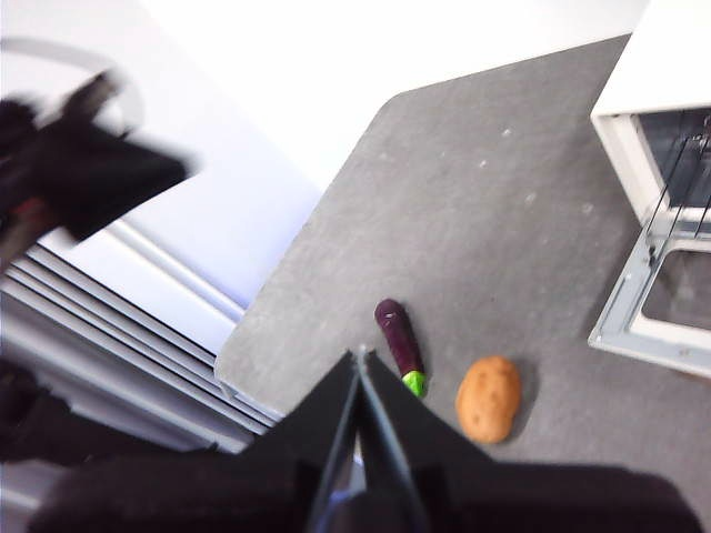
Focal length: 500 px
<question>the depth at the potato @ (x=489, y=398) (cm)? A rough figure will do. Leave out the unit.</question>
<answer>52</answer>
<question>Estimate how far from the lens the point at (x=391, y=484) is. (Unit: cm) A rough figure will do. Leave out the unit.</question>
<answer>9</answer>
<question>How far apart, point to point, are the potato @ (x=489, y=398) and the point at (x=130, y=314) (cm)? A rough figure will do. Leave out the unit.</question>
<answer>128</answer>
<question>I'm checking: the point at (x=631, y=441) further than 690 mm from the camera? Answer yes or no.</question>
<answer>No.</answer>
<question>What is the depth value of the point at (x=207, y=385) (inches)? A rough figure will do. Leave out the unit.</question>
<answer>66</answer>
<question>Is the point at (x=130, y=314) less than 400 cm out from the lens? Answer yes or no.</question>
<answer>Yes.</answer>
